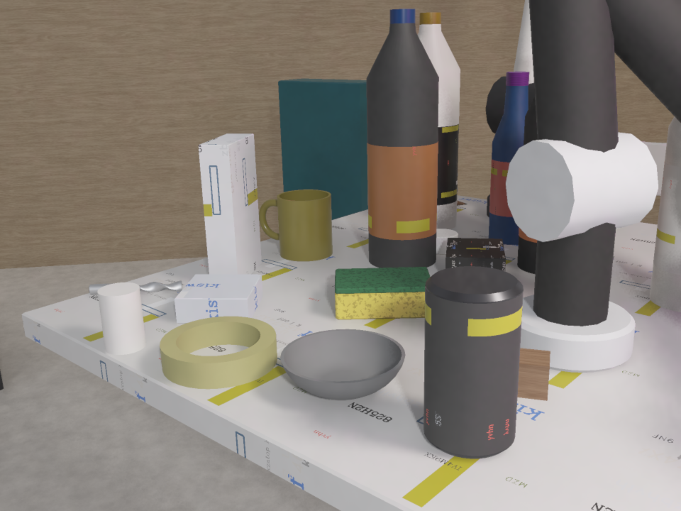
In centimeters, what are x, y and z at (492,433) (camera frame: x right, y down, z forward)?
(10.4, 12.2, 48.3)

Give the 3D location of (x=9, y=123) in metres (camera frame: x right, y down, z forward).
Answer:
(-1.751, -0.700, 3.737)

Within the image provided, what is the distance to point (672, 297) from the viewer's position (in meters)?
0.736

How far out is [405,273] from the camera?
766mm

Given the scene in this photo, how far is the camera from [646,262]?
0.891 m

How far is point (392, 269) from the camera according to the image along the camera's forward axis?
2.564 feet

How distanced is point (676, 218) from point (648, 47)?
0.213 m

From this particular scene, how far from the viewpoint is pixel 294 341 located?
2.020 ft

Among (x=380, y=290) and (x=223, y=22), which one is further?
(x=223, y=22)

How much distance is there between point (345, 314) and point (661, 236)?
0.340m

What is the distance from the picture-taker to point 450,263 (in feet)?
2.725

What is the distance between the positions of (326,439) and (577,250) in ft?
0.873

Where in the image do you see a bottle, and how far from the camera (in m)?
(402, 149), 0.840 m

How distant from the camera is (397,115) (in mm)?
829

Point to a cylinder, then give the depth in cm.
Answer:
(122, 318), 65.9 cm

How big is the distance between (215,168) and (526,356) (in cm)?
41.2

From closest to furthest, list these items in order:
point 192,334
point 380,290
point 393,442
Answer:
point 393,442 < point 192,334 < point 380,290

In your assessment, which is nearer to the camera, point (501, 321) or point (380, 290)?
point (501, 321)

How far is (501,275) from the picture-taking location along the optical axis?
48.9 cm
